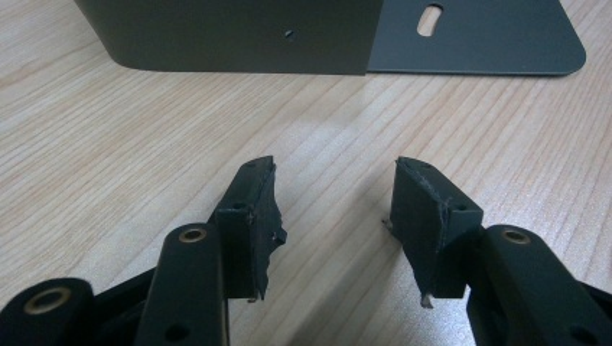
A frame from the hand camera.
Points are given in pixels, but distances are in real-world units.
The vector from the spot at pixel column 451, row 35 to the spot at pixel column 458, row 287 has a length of 12.4 cm.
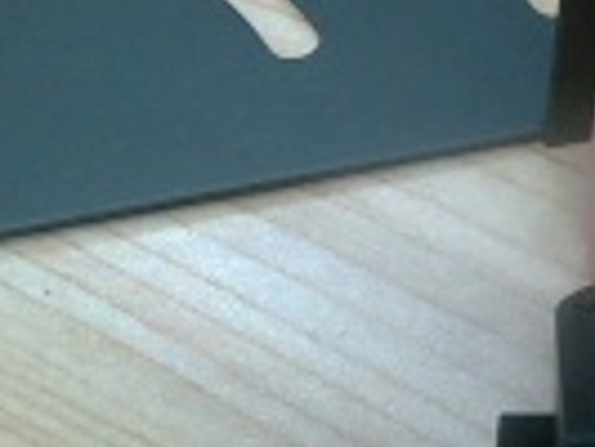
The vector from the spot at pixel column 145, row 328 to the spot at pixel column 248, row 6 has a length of 5.7 cm.
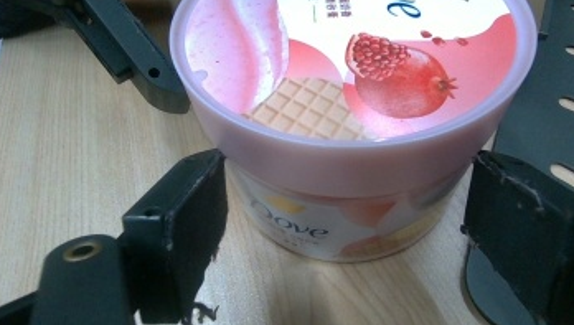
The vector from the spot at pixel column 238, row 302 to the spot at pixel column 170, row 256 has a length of 6.8 cm.
